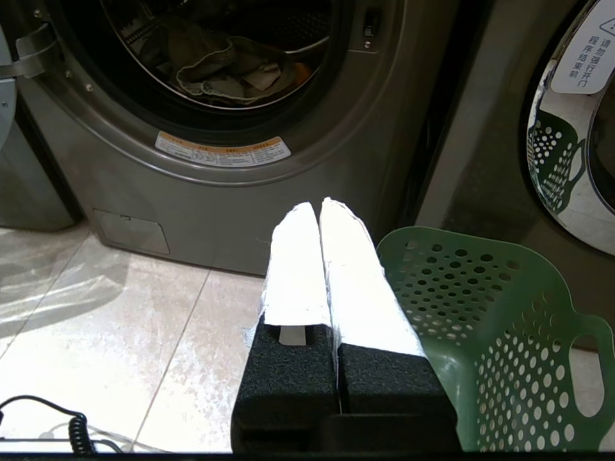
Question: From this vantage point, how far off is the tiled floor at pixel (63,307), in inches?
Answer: 35.1

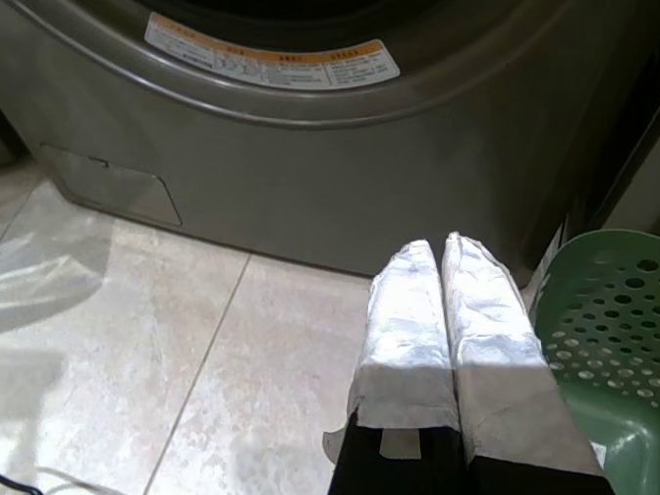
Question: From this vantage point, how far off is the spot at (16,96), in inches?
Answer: 29.4

